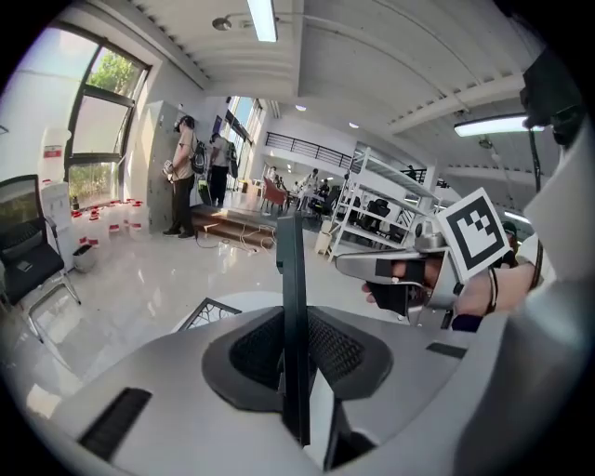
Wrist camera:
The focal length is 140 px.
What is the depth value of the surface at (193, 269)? 129 cm
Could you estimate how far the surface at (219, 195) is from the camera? 291 cm
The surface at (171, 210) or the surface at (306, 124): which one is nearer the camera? the surface at (171, 210)
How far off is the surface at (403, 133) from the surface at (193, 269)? 395 cm
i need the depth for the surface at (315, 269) 208 cm
